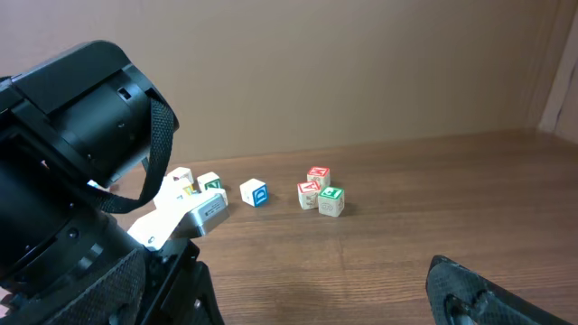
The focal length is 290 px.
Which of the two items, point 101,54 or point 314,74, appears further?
point 314,74

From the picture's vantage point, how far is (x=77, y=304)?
0.07 m

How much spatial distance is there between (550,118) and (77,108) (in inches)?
32.01

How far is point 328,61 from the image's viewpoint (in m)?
0.57

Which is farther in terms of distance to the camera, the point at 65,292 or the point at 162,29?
the point at 162,29

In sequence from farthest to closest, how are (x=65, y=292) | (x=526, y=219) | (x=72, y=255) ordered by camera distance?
(x=526, y=219) → (x=72, y=255) → (x=65, y=292)

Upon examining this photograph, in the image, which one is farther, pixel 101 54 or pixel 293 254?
pixel 293 254

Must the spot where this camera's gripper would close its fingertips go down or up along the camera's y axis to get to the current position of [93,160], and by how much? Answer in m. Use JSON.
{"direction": "up", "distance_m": 0.036}

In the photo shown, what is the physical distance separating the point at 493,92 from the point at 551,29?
13.9 centimetres

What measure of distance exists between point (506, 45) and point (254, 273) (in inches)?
24.60

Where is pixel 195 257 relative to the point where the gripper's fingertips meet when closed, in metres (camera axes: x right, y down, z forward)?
(-0.059, 0.028, 0.097)

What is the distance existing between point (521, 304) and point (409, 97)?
1.964 ft

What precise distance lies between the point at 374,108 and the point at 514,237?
343mm

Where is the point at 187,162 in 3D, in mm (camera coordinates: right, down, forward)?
(-218, 0, 648)

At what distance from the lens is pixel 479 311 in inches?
2.76

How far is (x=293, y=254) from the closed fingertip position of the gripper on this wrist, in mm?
277

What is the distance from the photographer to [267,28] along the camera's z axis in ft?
1.76

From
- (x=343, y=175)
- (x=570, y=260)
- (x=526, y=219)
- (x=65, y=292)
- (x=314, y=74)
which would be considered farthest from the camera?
(x=314, y=74)

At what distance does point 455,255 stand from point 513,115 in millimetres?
464

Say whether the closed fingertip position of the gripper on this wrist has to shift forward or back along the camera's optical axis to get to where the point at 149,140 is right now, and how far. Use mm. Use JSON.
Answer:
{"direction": "forward", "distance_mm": 71}

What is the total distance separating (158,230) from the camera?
0.21 metres

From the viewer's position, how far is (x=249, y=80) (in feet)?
1.90

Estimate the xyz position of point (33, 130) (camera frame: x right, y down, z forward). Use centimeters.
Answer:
(-11.0, -1.4, 12.7)

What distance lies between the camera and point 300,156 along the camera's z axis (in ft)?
2.03

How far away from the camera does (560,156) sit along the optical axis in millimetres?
513

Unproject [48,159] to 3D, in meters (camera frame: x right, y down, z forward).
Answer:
(-0.110, -0.001, 0.134)

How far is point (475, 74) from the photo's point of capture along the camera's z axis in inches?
22.99
